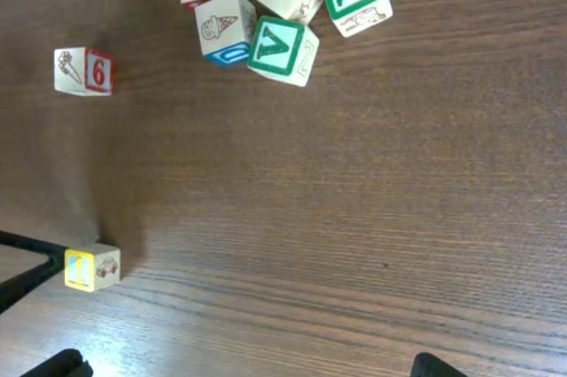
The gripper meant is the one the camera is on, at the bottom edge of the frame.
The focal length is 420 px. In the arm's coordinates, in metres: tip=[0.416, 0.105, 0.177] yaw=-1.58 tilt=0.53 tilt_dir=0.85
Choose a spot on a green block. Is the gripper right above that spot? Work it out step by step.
Green block: pixel (279, 33)
Where the gripper would land: (367, 250)
Gap right in the picture ≈ -0.048 m
Gap up in the picture ≈ 0.128 m
Picture right, in the arm's axes = (cos(yaw), sin(yaw)) = (cos(-1.58), sin(-1.58)) = (-0.009, -1.000)
Picture up, in the arm's axes = (-sin(yaw), cos(yaw)) = (1.000, -0.009)
Move = gap right × picture right + gap up × picture up = -0.048 × (-0.009, -1.000) + 0.128 × (1.000, -0.009) = (0.128, 0.047) m
Target = tip + move = (0.416, 0.105) + (0.128, 0.047) = (0.544, 0.152) m
Length of the move = √(0.128² + 0.047²) = 0.136 m
Lined up (within 0.02 m)? 0.136 ≥ 0.02, so no
